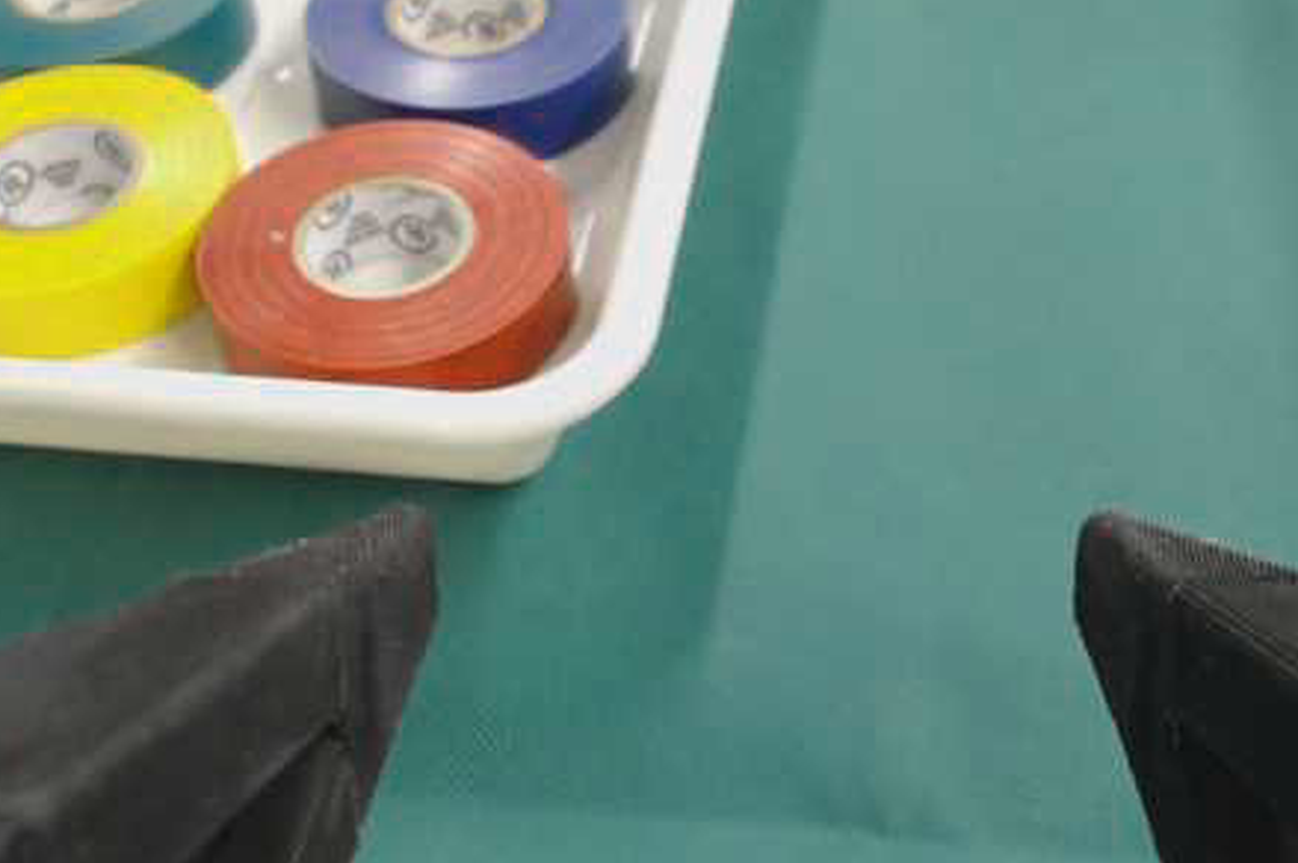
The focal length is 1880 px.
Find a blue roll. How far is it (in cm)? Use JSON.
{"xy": [486, 25], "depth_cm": 43.2}
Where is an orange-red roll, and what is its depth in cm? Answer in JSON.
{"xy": [394, 252], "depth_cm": 38.2}
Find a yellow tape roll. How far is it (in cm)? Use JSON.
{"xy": [39, 217], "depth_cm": 39.0}
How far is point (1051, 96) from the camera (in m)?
0.44
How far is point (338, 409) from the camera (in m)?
0.32
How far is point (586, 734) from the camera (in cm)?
31.9
